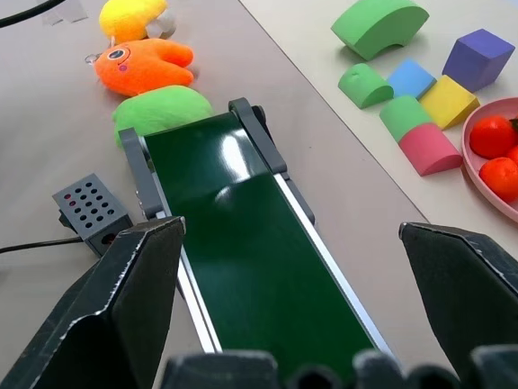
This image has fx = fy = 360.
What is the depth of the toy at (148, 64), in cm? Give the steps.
Real size ≈ 10.8 cm
Edges: (98, 75), (192, 56)
Size in pixels = √((192 - 98)² + (75 - 56)²) = 96 px
Depth = focal length · real size / size in pixels = 360 · 10.8 / 96 = 40.5 cm
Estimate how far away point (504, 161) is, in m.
0.308
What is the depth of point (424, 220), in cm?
32.0
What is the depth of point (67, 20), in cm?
51.0
